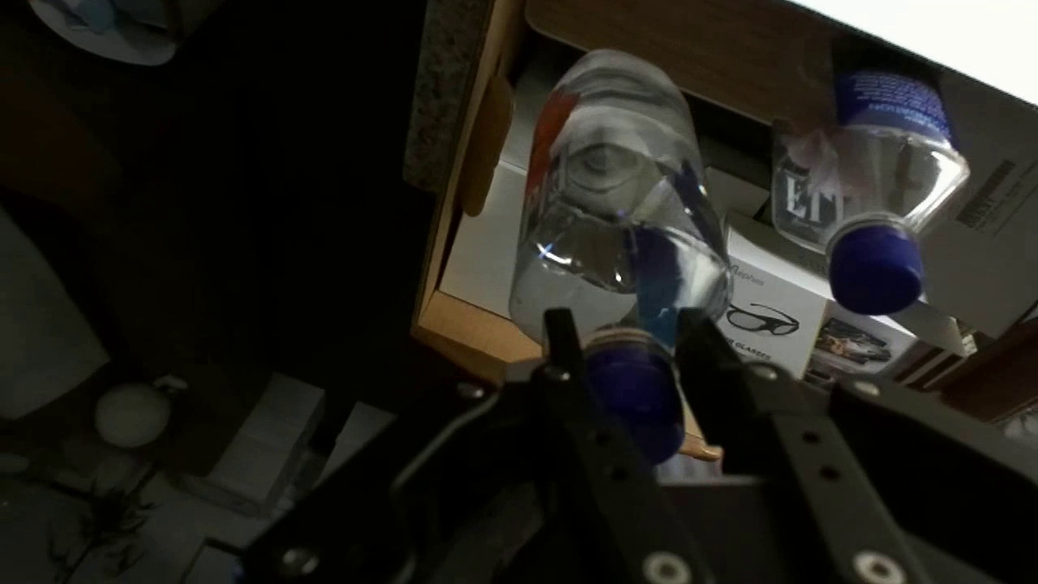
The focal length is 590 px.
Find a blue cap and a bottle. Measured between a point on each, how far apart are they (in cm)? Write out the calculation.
Blue cap: pixel (873, 258), depth ≈ 21.5 cm
Bottle: pixel (870, 173), depth ≈ 23.2 cm
Offset across the image ≈ 3.5 cm
Depth offset = 23.2 - 21.5 = 1.7 cm
Distance = sqrt(offset across the image^2 + depth offset^2) = sqrt(3.5^2 + 1.7^2) = 3.9 cm
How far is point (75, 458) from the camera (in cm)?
280.3
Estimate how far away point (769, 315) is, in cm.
40.7
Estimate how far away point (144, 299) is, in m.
2.124
